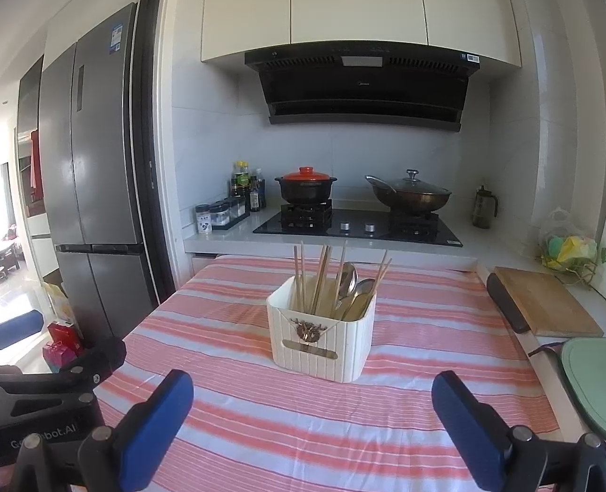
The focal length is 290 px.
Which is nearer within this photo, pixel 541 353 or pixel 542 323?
pixel 541 353

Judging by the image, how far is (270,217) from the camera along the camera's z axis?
48.77 inches

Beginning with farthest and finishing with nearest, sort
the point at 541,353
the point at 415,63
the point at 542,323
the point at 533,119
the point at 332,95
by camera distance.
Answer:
the point at 332,95 > the point at 415,63 > the point at 533,119 > the point at 542,323 > the point at 541,353

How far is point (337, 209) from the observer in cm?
142.8

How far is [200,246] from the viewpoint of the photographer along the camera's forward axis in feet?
3.365

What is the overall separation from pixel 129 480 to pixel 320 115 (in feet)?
4.505

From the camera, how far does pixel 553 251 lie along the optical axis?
0.668 meters

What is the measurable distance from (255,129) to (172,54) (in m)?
0.665

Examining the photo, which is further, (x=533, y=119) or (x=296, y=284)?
(x=533, y=119)

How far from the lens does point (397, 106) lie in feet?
3.697

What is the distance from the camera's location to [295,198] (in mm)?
1150

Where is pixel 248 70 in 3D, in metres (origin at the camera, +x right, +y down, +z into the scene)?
(-0.269, -0.873, 1.218)

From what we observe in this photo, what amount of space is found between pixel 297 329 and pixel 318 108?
1.100m

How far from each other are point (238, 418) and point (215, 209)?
87.0 centimetres

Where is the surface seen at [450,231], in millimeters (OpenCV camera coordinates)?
(582, -70, 1044)

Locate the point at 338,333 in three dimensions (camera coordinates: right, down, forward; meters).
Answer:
(0.051, 0.126, 0.403)

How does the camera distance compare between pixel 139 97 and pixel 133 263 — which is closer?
pixel 139 97

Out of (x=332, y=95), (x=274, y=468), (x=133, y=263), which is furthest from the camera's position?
(x=332, y=95)

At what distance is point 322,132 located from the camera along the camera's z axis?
1356mm

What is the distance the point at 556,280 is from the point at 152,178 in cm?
132.0

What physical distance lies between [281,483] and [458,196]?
1396mm

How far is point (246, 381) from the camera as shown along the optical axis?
17.36 inches

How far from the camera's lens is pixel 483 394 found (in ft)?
1.204
